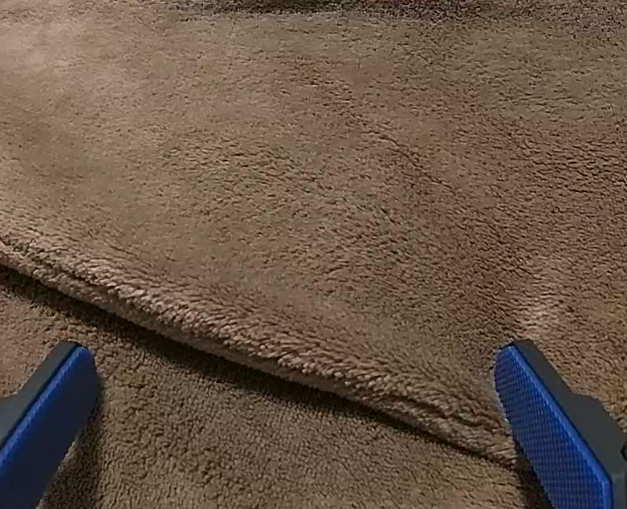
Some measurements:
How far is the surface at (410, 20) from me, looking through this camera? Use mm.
about 160 millimeters
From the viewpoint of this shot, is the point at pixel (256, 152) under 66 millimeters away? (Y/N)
N
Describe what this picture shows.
Two blue-padded gripper fingers are open over a fuzzy brown fabric with a folded edge running diagonally across it.
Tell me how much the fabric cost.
The photo doesn't show its price, so I can't tell.
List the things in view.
fuzzy brown fabric, two blue and black gripper fingers
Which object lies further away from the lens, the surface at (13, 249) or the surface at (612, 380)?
the surface at (13, 249)
